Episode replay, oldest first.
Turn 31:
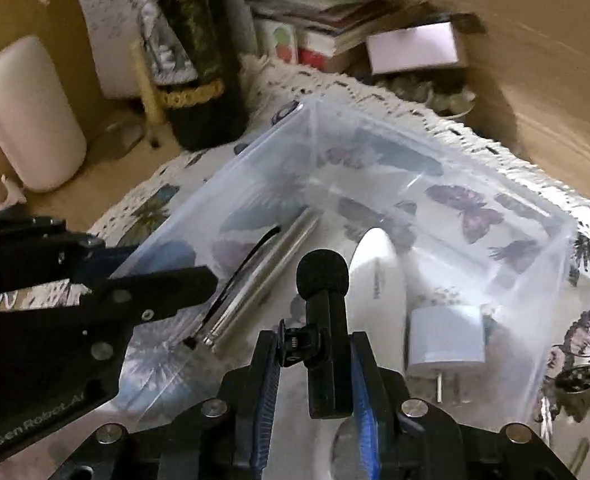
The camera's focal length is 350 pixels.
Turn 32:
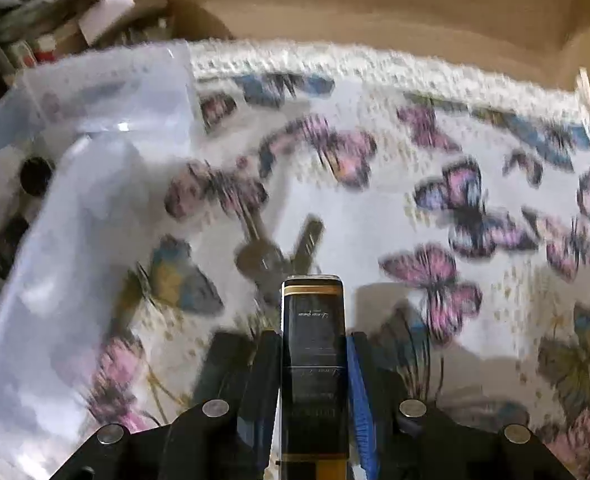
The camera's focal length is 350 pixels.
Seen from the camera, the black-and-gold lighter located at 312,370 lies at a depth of 10.6 centimetres.
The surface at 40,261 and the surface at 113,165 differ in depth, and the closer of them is the surface at 40,261.
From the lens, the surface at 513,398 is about 12.5 centimetres away.
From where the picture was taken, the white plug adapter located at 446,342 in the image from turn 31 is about 14.1 centimetres away.
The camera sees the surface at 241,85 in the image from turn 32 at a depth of 26.4 centimetres.
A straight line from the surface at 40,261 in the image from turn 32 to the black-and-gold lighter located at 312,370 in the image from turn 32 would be 14.2 centimetres long.
